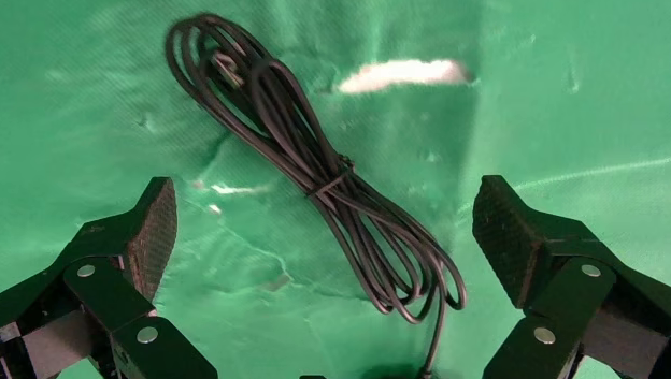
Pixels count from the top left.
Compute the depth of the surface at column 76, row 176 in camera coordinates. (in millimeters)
About 152 mm
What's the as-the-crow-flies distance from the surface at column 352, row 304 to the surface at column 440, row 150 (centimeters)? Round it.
About 7 cm
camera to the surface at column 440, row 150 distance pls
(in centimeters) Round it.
About 18 cm
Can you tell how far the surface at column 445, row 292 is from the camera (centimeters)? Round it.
About 20 cm
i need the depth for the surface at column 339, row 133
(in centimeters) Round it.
About 17 cm
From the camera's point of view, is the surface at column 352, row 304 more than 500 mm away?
No
